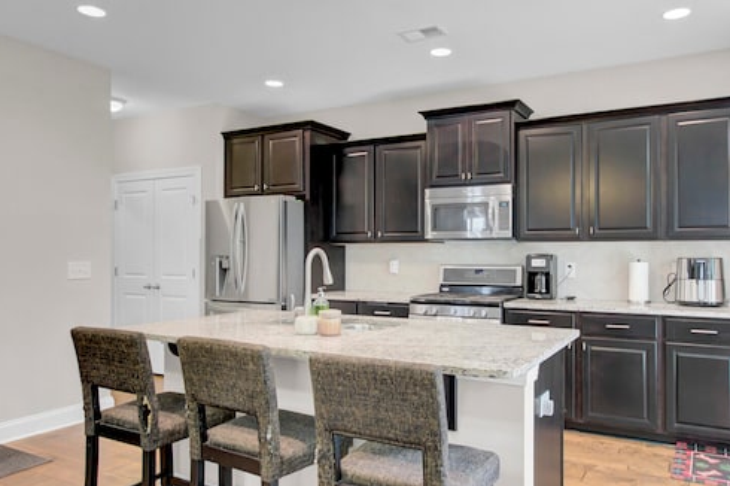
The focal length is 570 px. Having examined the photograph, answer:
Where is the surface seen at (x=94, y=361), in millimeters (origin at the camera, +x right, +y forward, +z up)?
(-1043, 2250, -460)

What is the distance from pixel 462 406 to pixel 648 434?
7.47 ft

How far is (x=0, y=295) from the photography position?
3.96 metres

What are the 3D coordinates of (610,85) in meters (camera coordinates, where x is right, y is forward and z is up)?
(1.92, 4.35, 1.23)

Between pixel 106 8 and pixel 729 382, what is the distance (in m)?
4.42

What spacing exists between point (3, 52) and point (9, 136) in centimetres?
56

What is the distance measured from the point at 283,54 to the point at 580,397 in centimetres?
324

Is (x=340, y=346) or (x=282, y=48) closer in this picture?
(x=340, y=346)

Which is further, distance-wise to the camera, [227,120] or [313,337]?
[227,120]

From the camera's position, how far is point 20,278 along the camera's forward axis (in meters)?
4.07

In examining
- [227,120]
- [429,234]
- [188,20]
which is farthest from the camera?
[227,120]

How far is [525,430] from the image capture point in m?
1.95

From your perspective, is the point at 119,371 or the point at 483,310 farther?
the point at 483,310

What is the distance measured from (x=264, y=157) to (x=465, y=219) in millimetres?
2075

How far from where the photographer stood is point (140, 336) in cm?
214

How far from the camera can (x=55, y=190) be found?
14.1ft

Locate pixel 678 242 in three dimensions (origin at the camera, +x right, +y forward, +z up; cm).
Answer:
(230, 401, 1)

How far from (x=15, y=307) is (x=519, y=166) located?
3759mm

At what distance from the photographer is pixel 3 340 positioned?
13.1ft

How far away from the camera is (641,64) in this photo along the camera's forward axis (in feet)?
13.8

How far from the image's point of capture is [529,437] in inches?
78.2

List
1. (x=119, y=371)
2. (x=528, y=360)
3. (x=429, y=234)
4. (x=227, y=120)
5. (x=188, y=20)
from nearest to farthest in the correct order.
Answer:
1. (x=528, y=360)
2. (x=119, y=371)
3. (x=188, y=20)
4. (x=429, y=234)
5. (x=227, y=120)

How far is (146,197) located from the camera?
6127 mm
